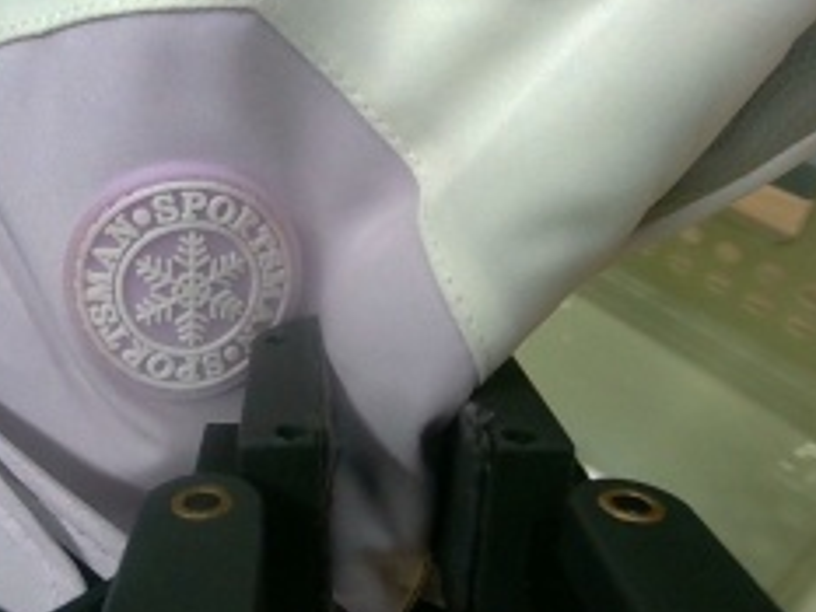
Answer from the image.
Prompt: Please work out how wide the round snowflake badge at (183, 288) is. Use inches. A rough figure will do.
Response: 1 in

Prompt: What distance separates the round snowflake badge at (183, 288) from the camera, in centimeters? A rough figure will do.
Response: 9 cm

